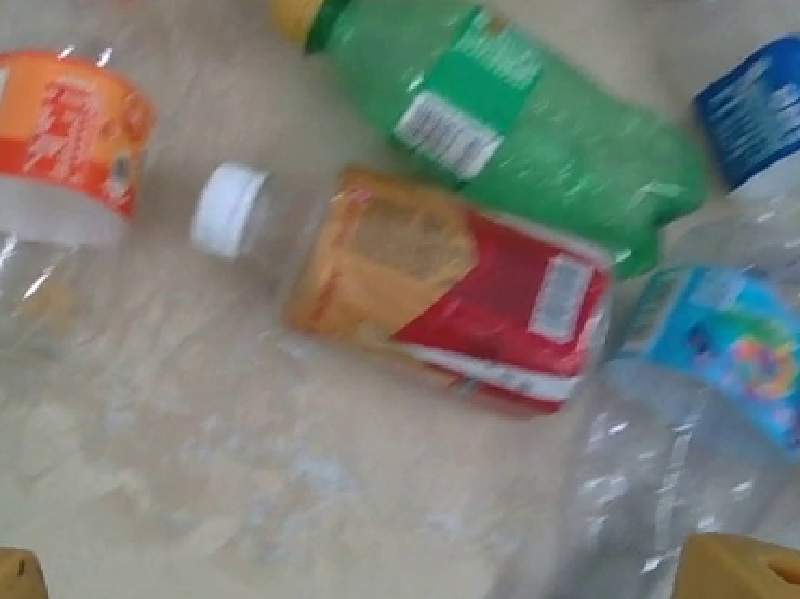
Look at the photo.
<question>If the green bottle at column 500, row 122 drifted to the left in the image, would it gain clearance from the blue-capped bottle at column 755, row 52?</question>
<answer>Yes.</answer>
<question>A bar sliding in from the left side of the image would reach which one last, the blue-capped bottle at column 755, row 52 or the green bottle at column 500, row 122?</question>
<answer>The blue-capped bottle.</answer>
